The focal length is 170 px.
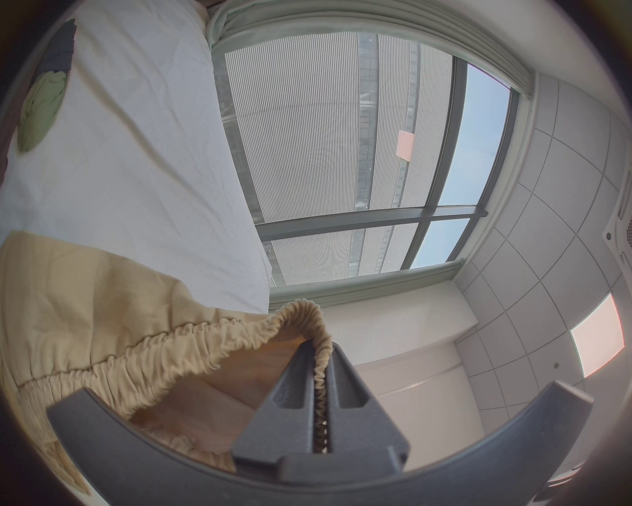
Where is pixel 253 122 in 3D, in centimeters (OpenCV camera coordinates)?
(-38.7, -81.1, 86.3)

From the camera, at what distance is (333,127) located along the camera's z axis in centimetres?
95.3

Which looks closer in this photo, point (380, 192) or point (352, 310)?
point (380, 192)

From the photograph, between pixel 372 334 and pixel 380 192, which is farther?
pixel 372 334

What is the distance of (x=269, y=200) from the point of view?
1.283 metres

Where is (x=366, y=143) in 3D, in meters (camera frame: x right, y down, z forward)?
(0.357, -0.773, 1.052)

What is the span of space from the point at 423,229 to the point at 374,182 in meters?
0.811

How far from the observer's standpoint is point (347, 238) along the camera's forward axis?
1.532 meters

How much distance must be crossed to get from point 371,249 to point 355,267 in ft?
0.902

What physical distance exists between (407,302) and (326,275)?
4.018ft

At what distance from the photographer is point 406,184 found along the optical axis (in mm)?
1329

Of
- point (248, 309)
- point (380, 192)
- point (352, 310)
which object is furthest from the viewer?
point (352, 310)

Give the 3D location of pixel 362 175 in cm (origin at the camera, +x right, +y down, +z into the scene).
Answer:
(36.3, -60.6, 123.3)

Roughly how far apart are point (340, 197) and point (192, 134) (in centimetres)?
111.1

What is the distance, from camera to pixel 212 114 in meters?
0.600

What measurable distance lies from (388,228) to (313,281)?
3.172ft

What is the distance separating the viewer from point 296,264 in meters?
1.653

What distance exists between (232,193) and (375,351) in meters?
2.038

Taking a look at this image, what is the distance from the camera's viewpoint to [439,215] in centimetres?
145.4

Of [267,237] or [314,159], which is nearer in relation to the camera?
[314,159]

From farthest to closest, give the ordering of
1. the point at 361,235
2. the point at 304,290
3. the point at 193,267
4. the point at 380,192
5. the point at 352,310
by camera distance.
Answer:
the point at 352,310 > the point at 304,290 > the point at 361,235 > the point at 380,192 > the point at 193,267

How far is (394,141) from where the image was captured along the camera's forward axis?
1048 millimetres

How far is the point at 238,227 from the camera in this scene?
92.2cm
